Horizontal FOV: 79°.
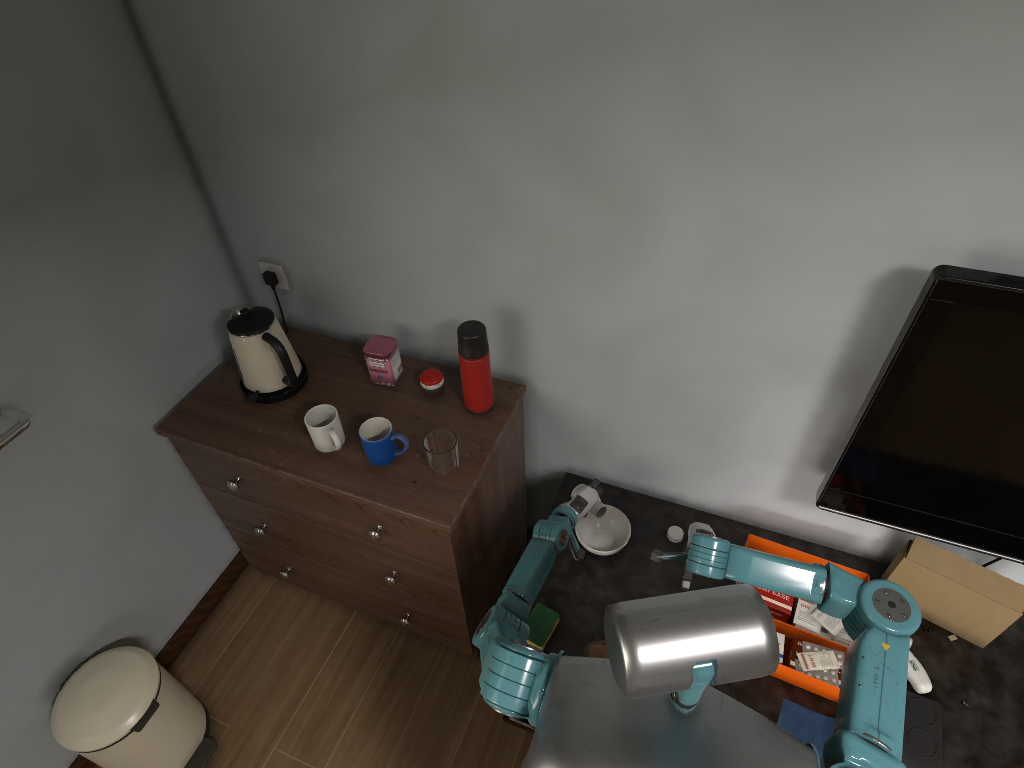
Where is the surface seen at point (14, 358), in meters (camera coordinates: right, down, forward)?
(-1.059, -0.054, 1.311)

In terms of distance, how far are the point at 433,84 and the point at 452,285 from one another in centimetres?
48.1

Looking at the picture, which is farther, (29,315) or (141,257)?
(141,257)

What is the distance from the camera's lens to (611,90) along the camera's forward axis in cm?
109.7

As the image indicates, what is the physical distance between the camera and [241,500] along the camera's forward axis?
5.706 feet

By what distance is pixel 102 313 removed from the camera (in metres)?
1.474

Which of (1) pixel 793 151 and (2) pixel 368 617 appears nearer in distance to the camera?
(1) pixel 793 151

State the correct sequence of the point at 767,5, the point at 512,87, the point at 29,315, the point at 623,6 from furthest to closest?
1. the point at 29,315
2. the point at 512,87
3. the point at 623,6
4. the point at 767,5

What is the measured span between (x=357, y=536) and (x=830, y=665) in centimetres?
116.9

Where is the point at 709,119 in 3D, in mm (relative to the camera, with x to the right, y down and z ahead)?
(342, -459, 1068)

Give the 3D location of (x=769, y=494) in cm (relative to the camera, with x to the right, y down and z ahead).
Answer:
(68.1, 29.2, 162.8)

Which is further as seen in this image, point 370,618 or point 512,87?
point 370,618

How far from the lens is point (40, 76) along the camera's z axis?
4.039 ft

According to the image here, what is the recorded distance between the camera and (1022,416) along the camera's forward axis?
109.1 centimetres

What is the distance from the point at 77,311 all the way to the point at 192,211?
401 millimetres

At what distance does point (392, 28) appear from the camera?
1170 mm

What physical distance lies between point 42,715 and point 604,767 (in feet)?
5.210

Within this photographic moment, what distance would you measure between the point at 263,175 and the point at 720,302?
3.756 ft

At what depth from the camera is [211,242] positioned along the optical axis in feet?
5.673

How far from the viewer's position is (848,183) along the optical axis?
1053 millimetres

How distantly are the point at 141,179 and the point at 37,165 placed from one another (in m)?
0.240

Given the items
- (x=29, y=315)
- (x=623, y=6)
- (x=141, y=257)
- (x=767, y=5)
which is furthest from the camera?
(x=141, y=257)

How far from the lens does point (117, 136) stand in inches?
55.38
